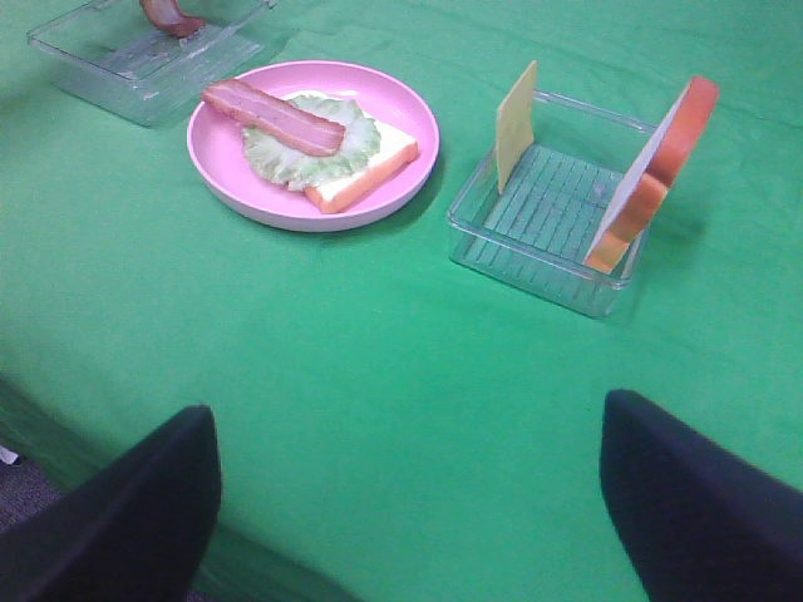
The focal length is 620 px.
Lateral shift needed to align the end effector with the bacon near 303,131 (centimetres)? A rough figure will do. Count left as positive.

+7

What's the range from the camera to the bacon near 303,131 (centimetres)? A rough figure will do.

51

